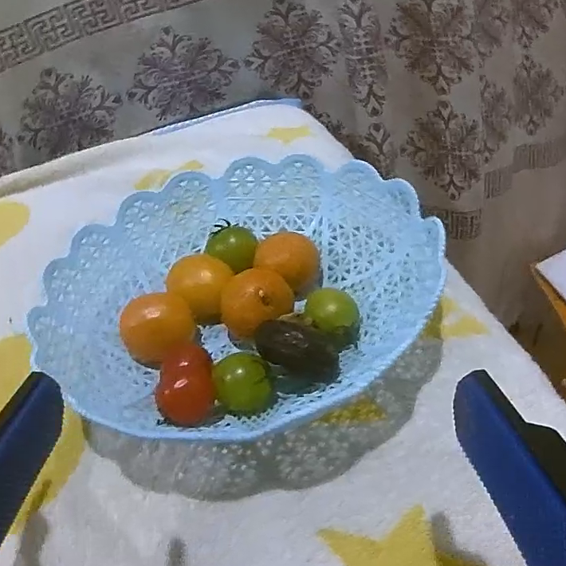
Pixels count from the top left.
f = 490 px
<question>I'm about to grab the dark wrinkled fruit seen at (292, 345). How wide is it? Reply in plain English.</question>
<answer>Maybe 0.9 inches.</answer>
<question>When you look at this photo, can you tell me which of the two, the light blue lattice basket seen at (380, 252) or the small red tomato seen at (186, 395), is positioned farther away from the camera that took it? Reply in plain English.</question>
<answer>That would be the light blue lattice basket.</answer>
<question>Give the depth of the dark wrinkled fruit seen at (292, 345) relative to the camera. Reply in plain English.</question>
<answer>The camera is 8.4 inches from the dark wrinkled fruit seen at (292, 345).</answer>
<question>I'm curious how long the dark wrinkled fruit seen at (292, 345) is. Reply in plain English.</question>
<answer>around 1.6 inches</answer>
